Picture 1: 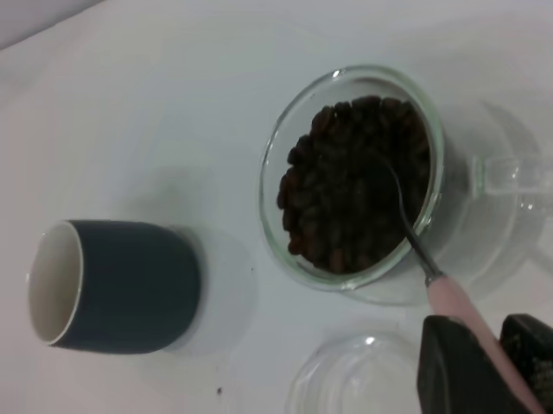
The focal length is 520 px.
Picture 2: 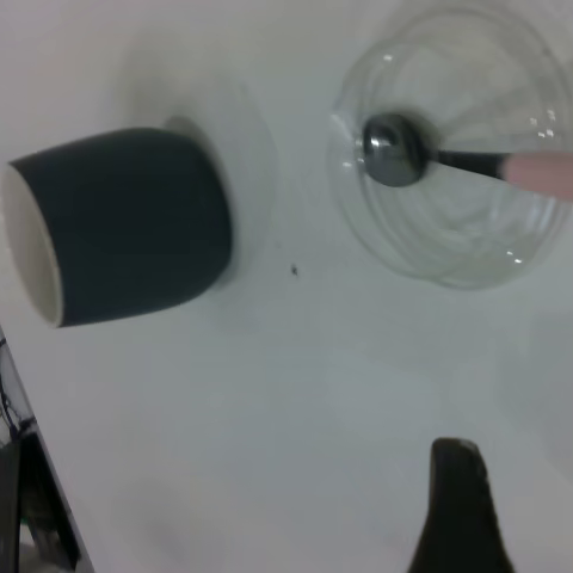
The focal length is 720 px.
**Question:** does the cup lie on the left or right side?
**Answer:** left

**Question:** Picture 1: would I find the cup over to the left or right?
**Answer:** left

